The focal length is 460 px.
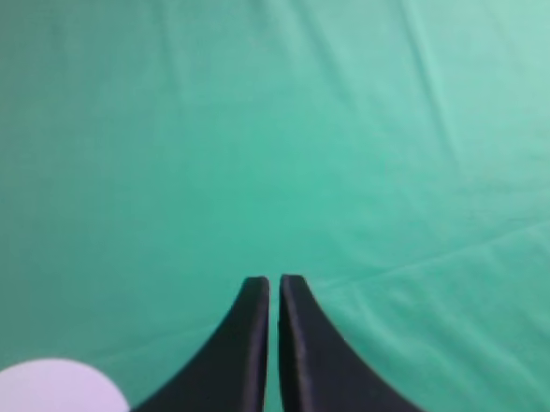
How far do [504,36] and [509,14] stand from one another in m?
0.027

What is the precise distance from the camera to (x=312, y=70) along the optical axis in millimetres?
398

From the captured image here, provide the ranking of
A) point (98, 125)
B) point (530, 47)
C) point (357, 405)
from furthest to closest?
point (530, 47), point (98, 125), point (357, 405)

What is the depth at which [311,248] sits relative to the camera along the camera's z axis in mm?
365

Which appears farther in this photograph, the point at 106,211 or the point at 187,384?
the point at 106,211

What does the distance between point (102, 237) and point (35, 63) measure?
0.475 ft

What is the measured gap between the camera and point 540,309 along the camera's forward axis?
39.3 cm

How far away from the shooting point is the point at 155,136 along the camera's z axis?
0.358m

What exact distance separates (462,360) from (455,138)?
0.611ft

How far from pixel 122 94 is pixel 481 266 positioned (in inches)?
12.77

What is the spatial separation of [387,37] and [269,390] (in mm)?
317

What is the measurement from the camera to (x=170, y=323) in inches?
13.12

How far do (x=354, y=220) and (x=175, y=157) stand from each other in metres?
0.152

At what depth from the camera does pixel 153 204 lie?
1.140 feet

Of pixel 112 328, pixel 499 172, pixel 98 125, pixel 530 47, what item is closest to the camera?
pixel 112 328

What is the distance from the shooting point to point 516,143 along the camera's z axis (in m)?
0.424

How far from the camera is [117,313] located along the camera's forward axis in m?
0.327

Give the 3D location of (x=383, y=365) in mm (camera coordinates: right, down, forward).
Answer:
(83, 121, 357)

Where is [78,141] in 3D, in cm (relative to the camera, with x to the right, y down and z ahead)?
(-14.8, -4.9, 34.5)

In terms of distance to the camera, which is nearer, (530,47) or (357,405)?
(357,405)

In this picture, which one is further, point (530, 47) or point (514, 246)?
point (530, 47)

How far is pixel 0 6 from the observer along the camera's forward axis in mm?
352

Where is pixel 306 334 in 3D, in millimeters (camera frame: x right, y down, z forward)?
(6, 24, 88)
